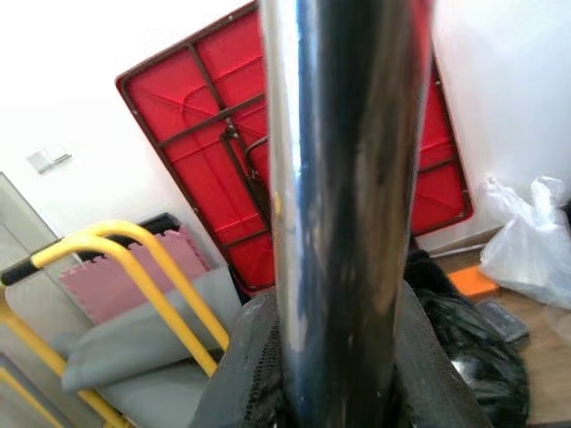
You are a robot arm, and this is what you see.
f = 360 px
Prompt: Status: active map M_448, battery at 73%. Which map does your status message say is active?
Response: The active map is M_448.

Prompt: Estimate the camera's range to the pole at (335, 178). I need it in m. Round it.
Response: 0.05

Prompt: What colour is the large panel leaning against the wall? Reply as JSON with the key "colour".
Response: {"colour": "red"}

Prompt: Work out how far the spot at pixel (533, 191) is from the camera's viewpoint. I need it in m. Round it.
Response: 1.02

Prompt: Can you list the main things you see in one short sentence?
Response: I see a shiny metal cylinder up close, a red panel with a dark frame, yellow tubular rails, a white plastic bag, black plastic and a pink mat with a jagged edge.

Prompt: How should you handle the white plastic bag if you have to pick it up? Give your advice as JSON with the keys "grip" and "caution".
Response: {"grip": "pinch the gathered plastic at the top", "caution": "lift slowly, as the thin plastic may tear and the contents may shift"}

Prompt: Checking: how far is the spot at pixel (555, 226) from my camera right now? I need it in m. Round it.
Response: 0.96

